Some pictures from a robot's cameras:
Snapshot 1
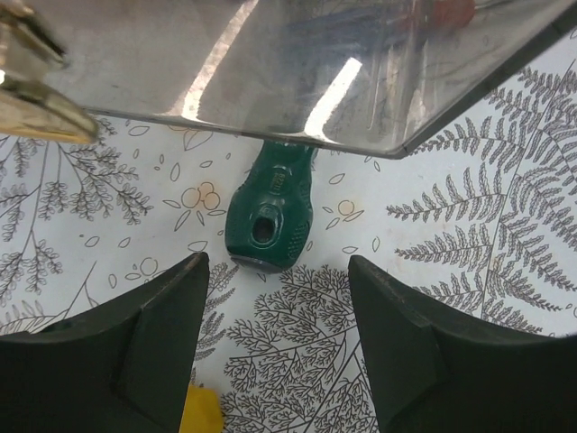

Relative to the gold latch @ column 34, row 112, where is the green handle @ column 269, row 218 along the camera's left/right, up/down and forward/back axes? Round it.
3 centimeters right; 2 centimeters down; 8 centimeters forward
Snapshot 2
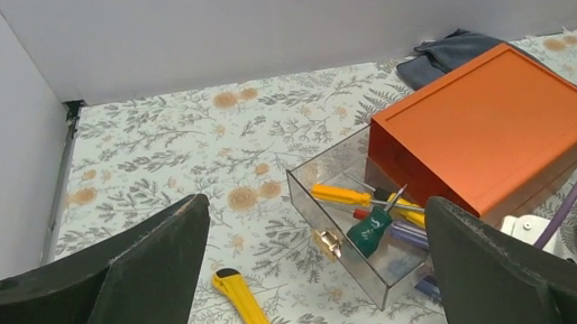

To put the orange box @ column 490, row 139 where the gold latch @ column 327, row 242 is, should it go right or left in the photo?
left
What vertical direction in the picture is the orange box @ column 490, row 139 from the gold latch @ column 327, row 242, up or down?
up
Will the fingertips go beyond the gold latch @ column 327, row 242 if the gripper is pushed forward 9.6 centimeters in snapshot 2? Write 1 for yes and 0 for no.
0
